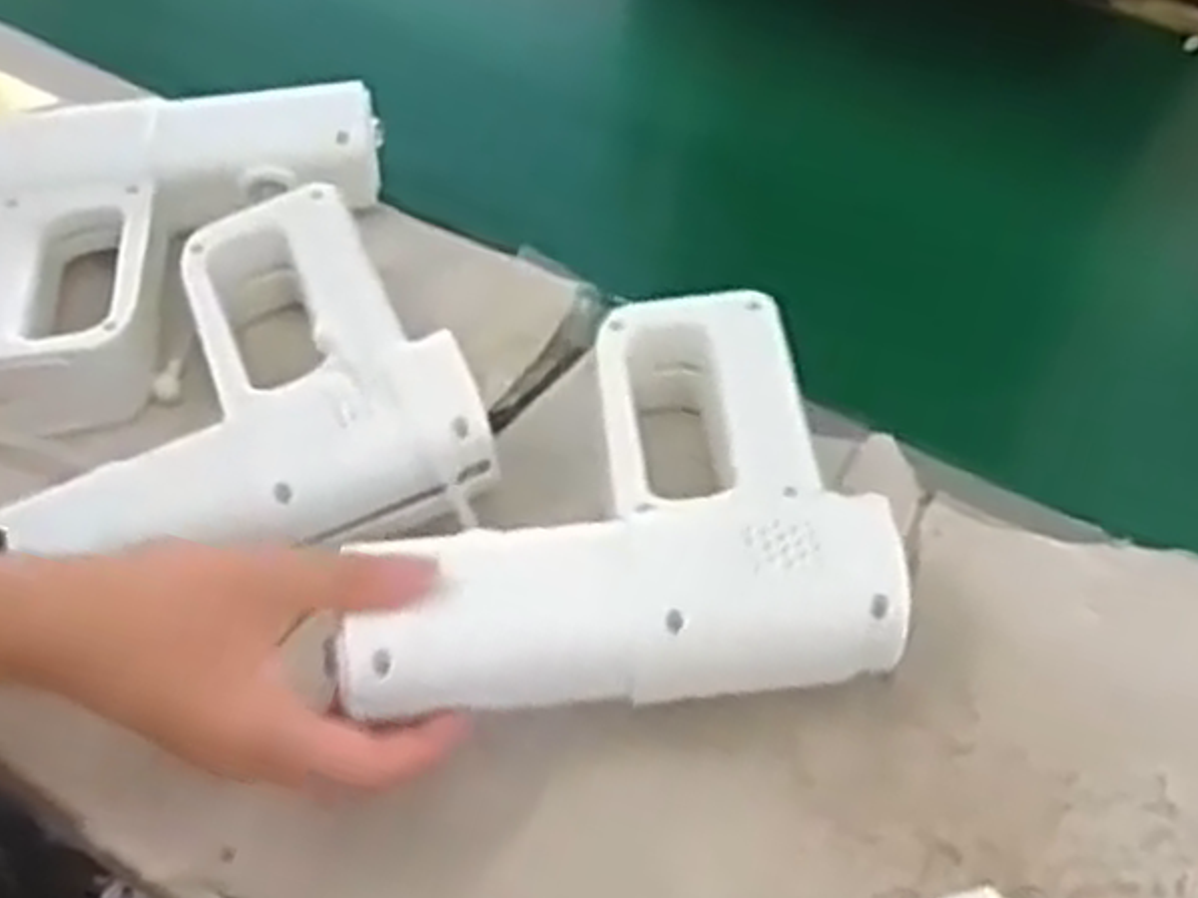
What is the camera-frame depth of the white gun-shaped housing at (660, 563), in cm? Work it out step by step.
Opposite edges: (340, 625), (908, 625)
True size across the line of sight ~ 22.5 cm
Size in the image = 908 - 340 = 568 px
Focal length ~ 1460 px
Distance = focal length * true size / size in the image = 1460 * 22.5 / 568 = 57.8 cm
